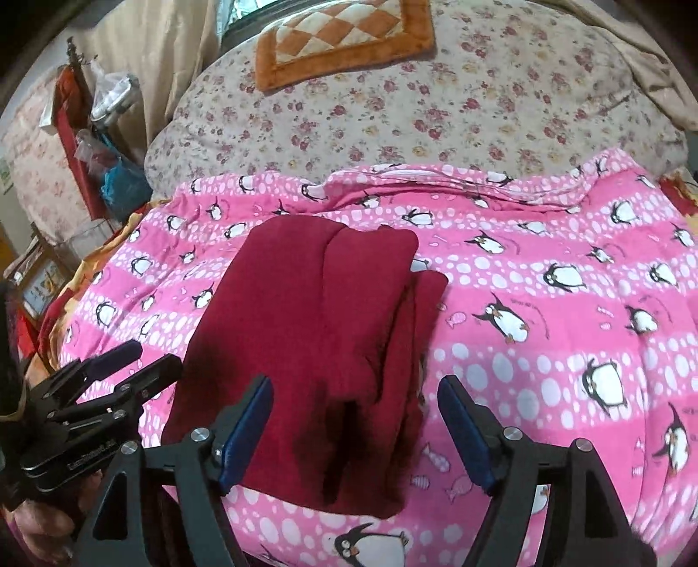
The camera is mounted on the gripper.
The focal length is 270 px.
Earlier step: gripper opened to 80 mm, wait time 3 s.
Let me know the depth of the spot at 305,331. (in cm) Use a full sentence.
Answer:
The spot at 305,331 has a depth from the camera of 17.8 centimeters.
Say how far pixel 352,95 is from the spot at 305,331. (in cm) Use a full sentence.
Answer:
As the crow flies, pixel 352,95 to the spot at 305,331 is 49.0 centimeters.
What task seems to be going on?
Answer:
A dark red cloth seems to be getting folded on a bed.
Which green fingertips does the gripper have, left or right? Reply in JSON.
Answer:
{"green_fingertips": null, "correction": "The inner pads of both gripper fingers are blue, not green."}
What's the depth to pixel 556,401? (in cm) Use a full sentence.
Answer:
From the look of it, pixel 556,401 is 15.1 centimeters from the camera.
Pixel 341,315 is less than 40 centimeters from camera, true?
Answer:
Yes.
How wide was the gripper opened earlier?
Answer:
It was opened to 80 mm.
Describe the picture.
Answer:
A gripper with two black and blue fingers is held over a bed, where a folded dark red cloth lies on a pink cover with penguins, in front of a floral-patterned backdrop.
